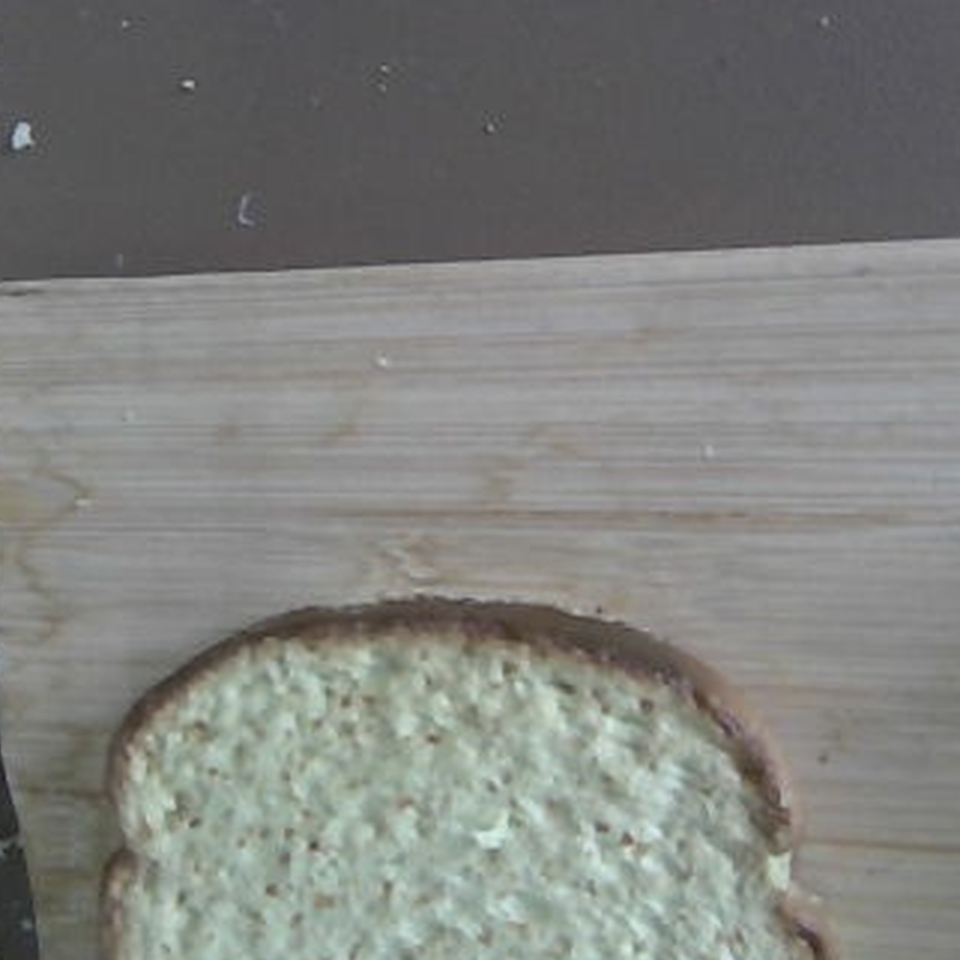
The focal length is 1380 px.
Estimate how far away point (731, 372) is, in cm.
20.3
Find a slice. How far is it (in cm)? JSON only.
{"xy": [453, 844], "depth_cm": 19.9}
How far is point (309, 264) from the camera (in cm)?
23.4
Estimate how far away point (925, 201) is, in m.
0.21
